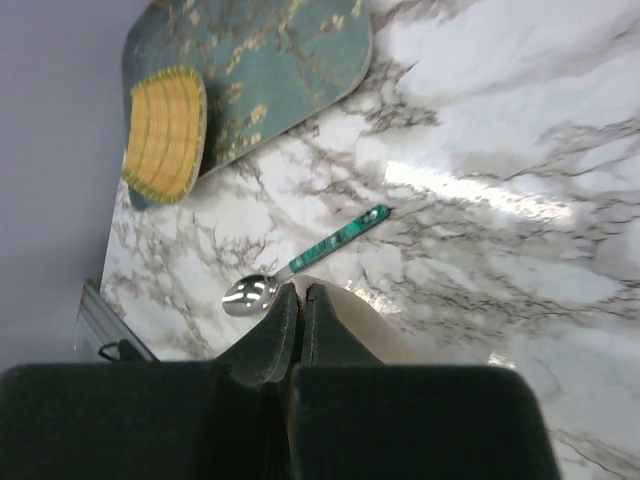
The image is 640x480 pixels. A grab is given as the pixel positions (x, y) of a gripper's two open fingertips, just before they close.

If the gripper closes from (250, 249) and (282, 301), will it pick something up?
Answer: No

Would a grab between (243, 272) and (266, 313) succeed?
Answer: Yes

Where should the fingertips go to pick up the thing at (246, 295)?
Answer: [[238, 274], [264, 319]]

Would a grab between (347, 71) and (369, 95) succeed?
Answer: Yes

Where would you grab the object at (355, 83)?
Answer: [[342, 68], [378, 96]]

